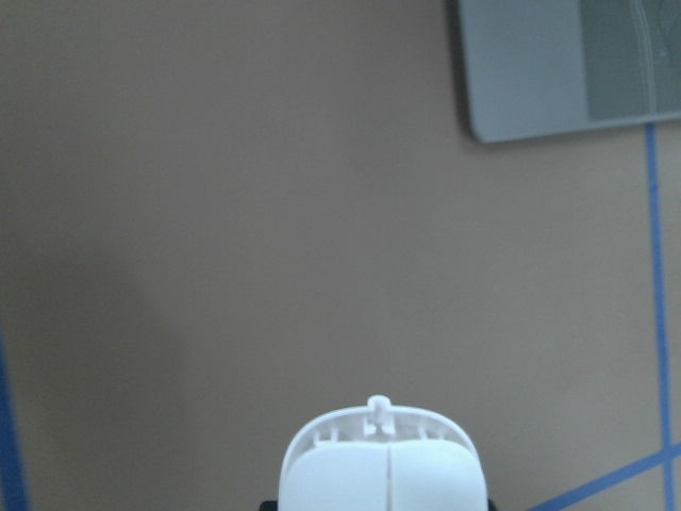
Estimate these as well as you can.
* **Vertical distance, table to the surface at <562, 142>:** 0.0 centimetres
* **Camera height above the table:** 25.5 centimetres
